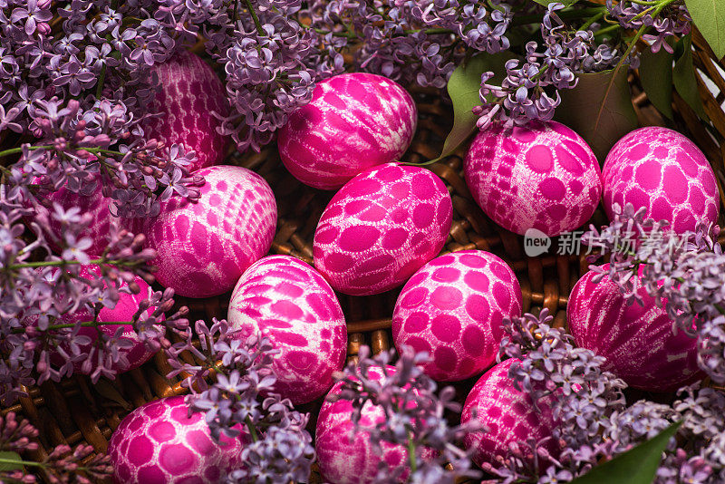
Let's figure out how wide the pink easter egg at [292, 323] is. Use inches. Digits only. 1.7
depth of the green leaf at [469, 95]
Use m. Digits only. 0.412
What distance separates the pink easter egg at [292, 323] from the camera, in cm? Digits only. 37.2
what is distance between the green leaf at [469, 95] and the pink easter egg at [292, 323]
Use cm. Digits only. 12.8
